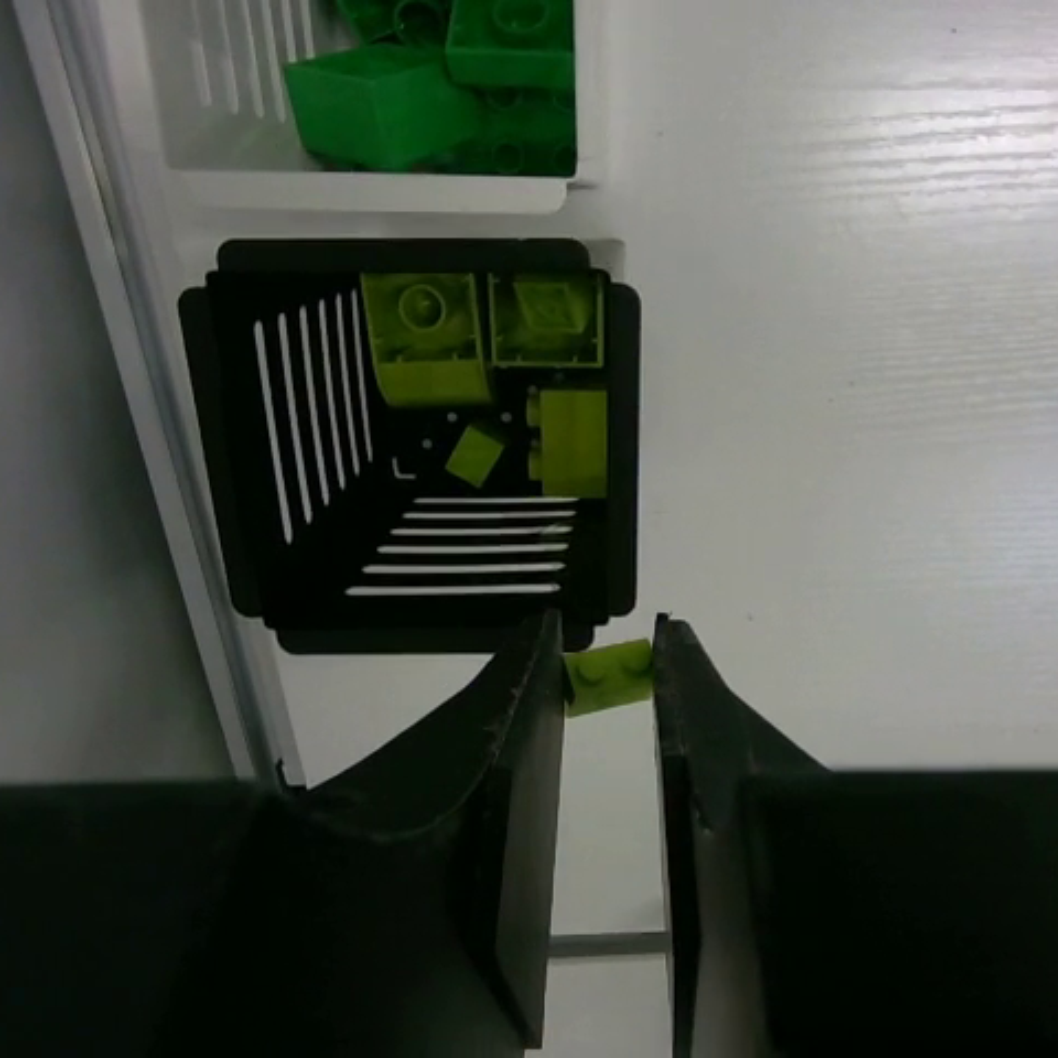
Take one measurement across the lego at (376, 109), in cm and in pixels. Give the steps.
Real span ~ 4.1 cm
Endpoints: (298, 128), (465, 89)
Span in pixels = sqrt((465 - 298)**2 + (128 - 89)**2) = 171 px
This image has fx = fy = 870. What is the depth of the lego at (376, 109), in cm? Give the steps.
Distance from the camera = focal length * real span / span in pixels = 870 * 4.1 / 171 = 20.9 cm
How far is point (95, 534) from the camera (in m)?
0.34
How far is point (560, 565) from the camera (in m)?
0.21
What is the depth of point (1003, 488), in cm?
28.3
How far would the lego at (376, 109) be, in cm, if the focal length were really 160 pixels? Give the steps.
Distance from the camera = focal length * real span / span in pixels = 160 * 4.1 / 171 = 3.8 cm
